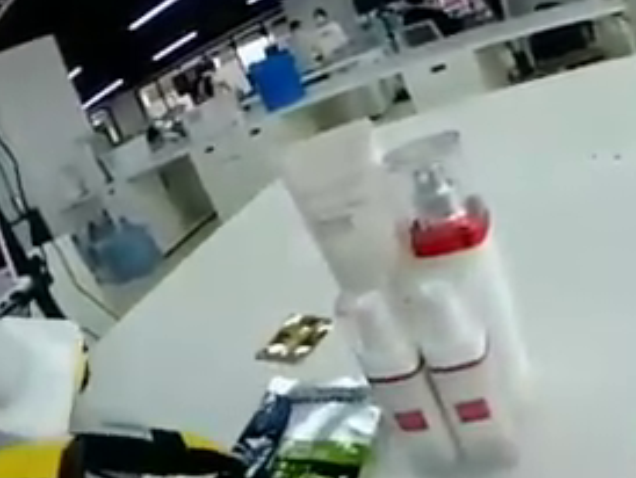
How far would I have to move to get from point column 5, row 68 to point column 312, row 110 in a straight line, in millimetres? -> 3099 mm
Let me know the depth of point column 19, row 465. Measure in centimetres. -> 8.8 cm
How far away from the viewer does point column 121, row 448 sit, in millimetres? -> 261 mm
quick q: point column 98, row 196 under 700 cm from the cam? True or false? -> true
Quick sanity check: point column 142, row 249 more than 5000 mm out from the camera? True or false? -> false
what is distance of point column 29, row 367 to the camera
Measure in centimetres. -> 19.6 cm
